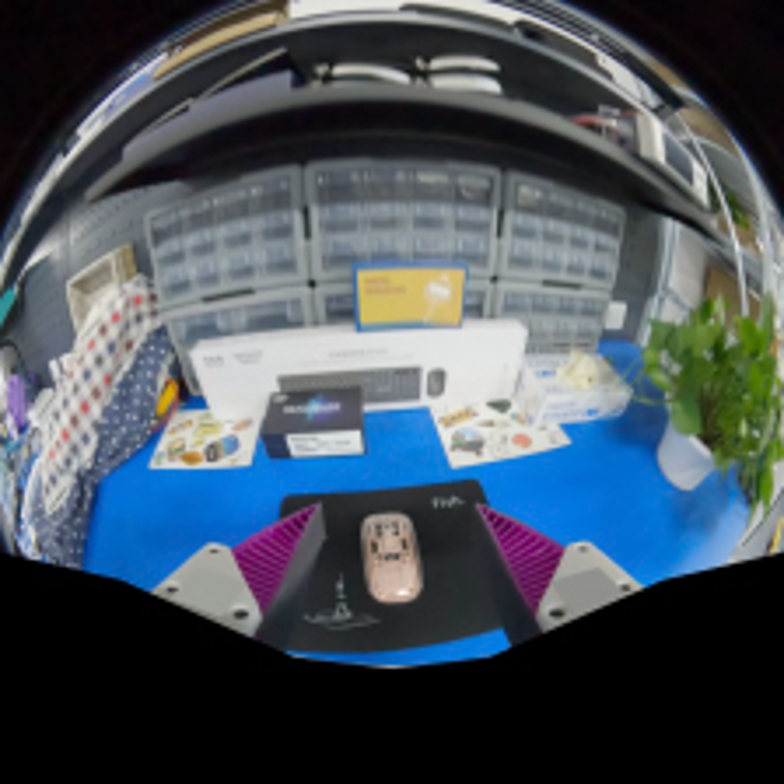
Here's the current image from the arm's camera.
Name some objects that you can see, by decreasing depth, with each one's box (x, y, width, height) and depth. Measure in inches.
1. clear plastic drawer cabinet: [494, 284, 115, 70], 20.6 in
2. white keyboard box: [192, 318, 336, 98], 18.3 in
3. sticker sheet: [430, 399, 140, 70], 18.3 in
4. clear plastic drawer cabinet: [315, 280, 179, 46], 18.1 in
5. clear plastic drawer cabinet: [161, 287, 154, 109], 17.9 in
6. sticker sheet: [150, 410, 109, 59], 17.6 in
7. white tissue box: [514, 354, 120, 73], 17.2 in
8. clear plastic drawer cabinet: [497, 175, 126, 115], 16.4 in
9. black box: [262, 388, 102, 70], 16.3 in
10. yellow box: [354, 262, 115, 67], 15.6 in
11. clear plastic drawer cabinet: [304, 161, 196, 119], 15.2 in
12. clear plastic drawer cabinet: [147, 168, 161, 140], 14.8 in
13. pink computer mouse: [360, 511, 64, 95], 10.7 in
14. black mouse pad: [280, 480, 224, 171], 9.6 in

